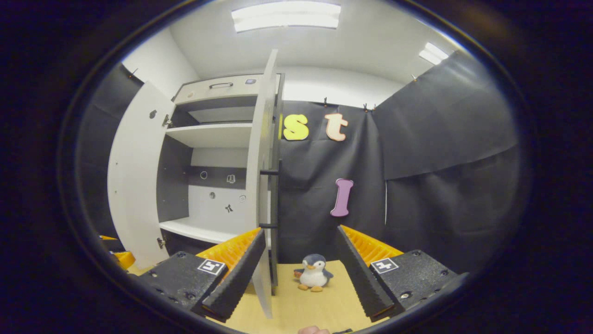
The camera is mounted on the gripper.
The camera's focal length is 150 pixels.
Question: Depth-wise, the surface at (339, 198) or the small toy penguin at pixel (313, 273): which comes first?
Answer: small toy penguin at pixel (313, 273)

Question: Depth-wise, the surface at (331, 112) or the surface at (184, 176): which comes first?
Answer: surface at (184, 176)

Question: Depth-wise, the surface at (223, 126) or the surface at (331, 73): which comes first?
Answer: surface at (223, 126)

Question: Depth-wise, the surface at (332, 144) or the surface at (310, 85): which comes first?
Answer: surface at (332, 144)

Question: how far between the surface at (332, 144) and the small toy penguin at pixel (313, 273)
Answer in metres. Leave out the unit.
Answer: 0.92

